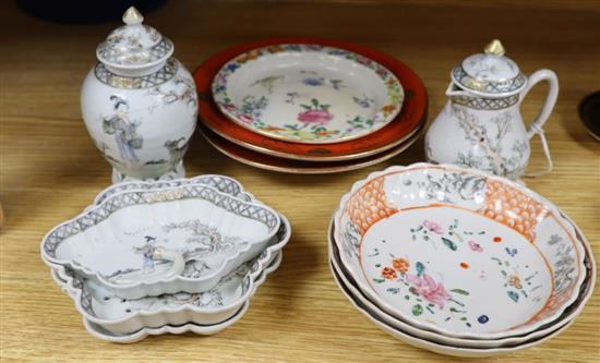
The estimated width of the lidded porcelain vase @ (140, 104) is nine centimetres.
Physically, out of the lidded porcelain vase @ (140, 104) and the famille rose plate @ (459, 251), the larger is the famille rose plate.
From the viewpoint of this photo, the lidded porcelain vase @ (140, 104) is ninety-two centimetres away.
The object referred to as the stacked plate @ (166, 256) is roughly nineteen centimetres long.
